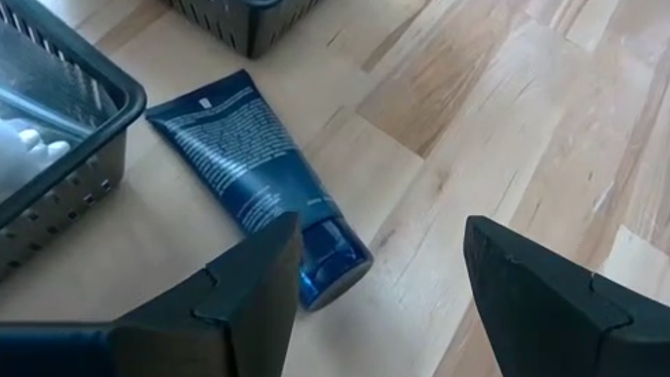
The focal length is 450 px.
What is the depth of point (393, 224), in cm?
17.8
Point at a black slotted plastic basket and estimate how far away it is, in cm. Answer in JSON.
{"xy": [248, 18], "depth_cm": 15.9}
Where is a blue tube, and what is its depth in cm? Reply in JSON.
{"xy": [218, 124], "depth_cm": 17.5}
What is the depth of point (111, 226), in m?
0.158
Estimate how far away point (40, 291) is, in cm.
14.5
